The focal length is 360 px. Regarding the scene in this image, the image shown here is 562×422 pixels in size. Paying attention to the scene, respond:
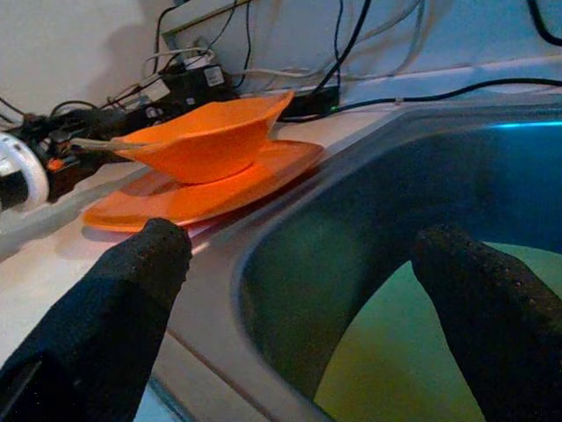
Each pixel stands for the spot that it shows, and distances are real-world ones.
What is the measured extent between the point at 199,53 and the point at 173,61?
2.46 inches

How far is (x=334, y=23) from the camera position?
0.52 m

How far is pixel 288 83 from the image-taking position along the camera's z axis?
649 mm

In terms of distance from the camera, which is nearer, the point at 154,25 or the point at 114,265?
the point at 114,265

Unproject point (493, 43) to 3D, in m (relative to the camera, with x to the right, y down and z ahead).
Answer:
(0.253, -0.193, 0.413)

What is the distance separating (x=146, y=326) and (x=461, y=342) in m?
0.07

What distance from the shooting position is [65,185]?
315 millimetres

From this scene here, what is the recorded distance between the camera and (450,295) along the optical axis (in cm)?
8.6

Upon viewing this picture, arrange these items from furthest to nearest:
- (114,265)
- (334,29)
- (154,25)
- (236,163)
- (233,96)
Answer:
(154,25), (233,96), (334,29), (236,163), (114,265)

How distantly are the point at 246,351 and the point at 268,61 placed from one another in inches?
24.00

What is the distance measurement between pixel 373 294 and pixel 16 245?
36.9cm

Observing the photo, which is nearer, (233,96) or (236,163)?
(236,163)

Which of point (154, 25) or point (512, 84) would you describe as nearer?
point (512, 84)

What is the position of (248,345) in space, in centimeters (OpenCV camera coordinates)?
(-1.5, 6.7, 17.0)

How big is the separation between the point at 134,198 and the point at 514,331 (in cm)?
37.2

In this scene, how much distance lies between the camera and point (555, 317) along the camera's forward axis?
61 mm

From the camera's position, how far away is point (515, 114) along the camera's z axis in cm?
35.8

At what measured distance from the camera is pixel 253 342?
6.91 inches

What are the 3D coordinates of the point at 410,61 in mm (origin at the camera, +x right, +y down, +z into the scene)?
(181, -202, 486)

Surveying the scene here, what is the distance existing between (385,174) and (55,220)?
0.37 metres

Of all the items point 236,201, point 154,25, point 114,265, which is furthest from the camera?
point 154,25

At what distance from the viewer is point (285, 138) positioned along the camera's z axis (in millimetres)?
486

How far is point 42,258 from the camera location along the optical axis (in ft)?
1.01
